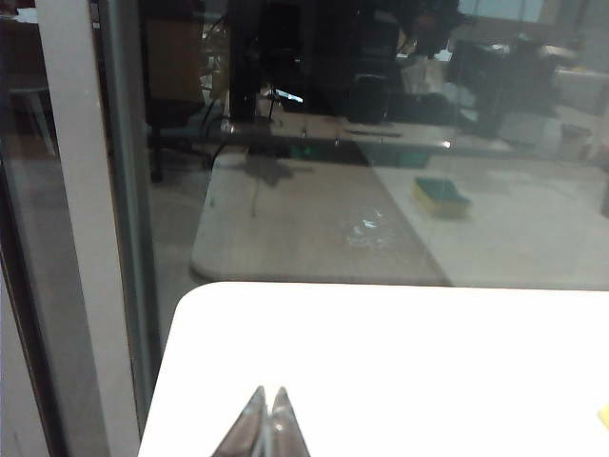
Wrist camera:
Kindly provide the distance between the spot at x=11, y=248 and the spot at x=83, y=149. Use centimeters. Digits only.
16.2
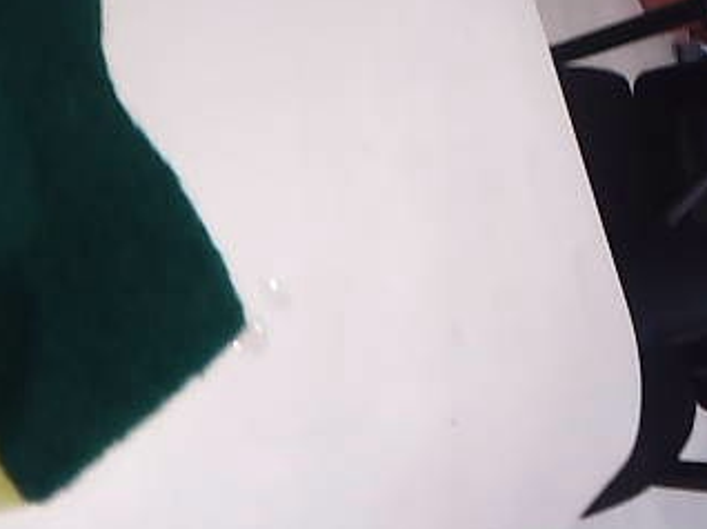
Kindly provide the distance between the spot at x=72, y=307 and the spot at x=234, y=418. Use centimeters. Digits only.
8.5
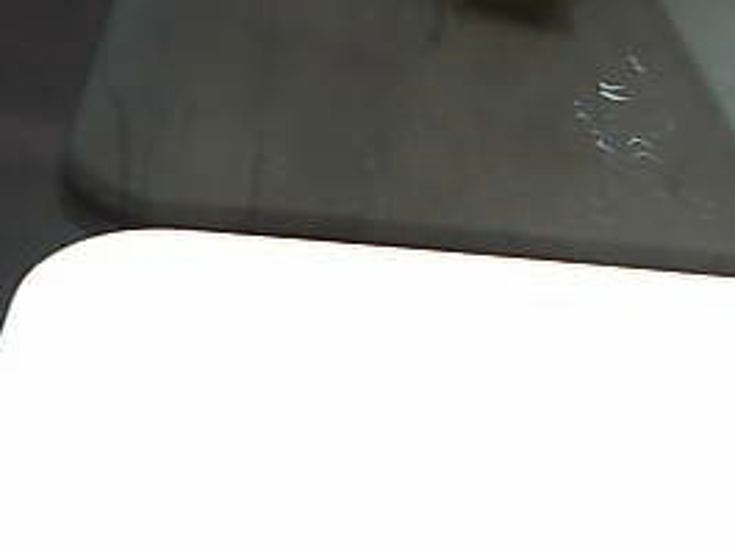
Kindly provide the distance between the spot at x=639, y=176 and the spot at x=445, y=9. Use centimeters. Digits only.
10.8
